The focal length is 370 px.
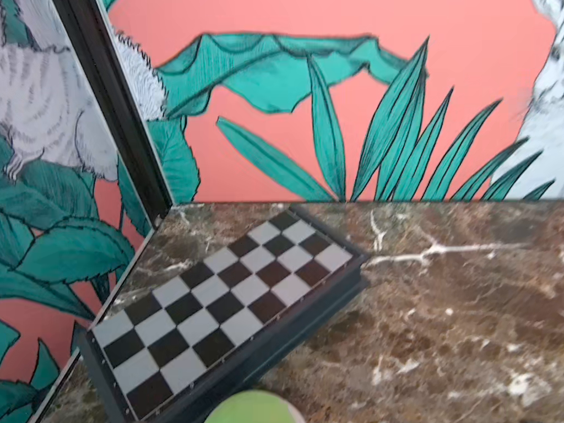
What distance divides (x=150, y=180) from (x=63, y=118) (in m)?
0.132

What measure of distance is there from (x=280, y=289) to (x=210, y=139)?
0.831 feet

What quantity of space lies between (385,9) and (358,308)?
11.82 inches

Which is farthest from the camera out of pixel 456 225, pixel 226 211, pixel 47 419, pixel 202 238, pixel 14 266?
pixel 226 211

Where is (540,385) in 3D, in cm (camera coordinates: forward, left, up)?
(27.3, -21.3, -13.5)

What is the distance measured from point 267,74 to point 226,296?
255 mm

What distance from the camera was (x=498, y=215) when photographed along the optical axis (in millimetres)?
439

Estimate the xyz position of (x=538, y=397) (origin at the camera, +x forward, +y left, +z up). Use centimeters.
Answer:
(26.6, -20.7, -14.1)

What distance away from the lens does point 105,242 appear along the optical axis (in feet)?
1.619

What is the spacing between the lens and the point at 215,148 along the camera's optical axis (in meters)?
0.531

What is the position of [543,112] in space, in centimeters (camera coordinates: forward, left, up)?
(41.7, -32.0, 11.3)

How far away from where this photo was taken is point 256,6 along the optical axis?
0.423m

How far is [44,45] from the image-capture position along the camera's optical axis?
420mm

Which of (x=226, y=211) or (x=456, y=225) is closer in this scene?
(x=456, y=225)

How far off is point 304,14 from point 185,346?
34.1 cm

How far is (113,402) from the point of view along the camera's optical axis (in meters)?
0.289

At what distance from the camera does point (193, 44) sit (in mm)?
460

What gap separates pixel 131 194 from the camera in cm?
54.6

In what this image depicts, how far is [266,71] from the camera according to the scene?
1.509 feet

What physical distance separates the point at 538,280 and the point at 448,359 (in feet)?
0.468

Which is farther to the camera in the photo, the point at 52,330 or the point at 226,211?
the point at 226,211

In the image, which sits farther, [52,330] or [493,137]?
[493,137]

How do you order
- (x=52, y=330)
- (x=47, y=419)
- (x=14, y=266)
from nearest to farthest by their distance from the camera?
1. (x=47, y=419)
2. (x=14, y=266)
3. (x=52, y=330)
